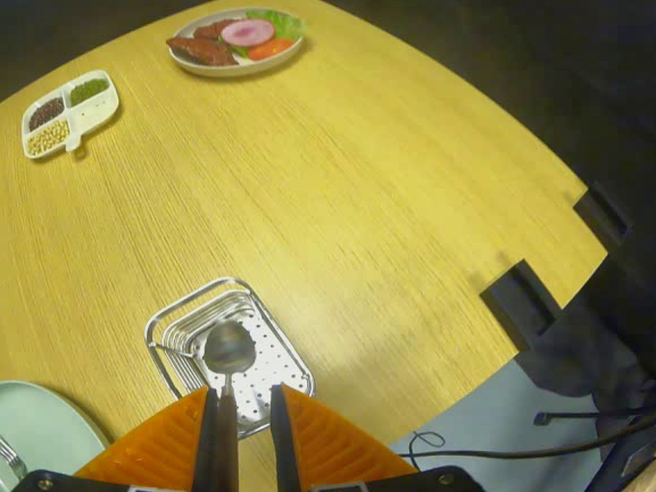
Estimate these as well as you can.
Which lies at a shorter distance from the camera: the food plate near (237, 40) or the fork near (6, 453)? The fork
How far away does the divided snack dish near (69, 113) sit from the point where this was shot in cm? 37 centimeters
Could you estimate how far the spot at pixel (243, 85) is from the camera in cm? 41 centimeters
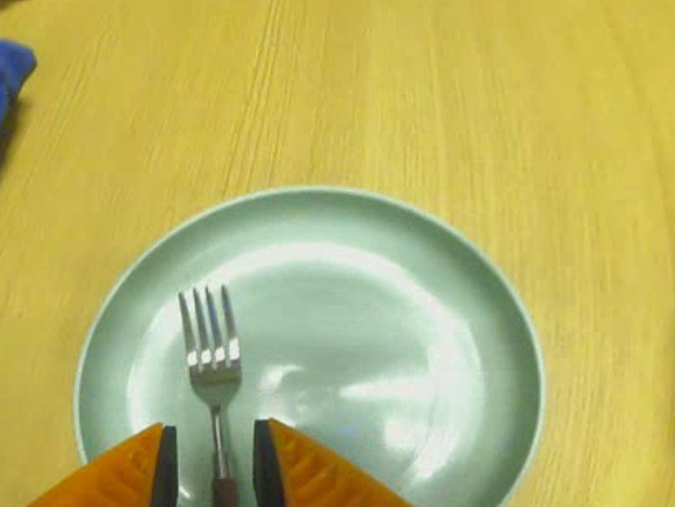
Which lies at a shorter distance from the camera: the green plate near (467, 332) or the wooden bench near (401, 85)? The green plate
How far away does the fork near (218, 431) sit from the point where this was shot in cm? 21 centimeters
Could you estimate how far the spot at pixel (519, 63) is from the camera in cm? 30 centimeters
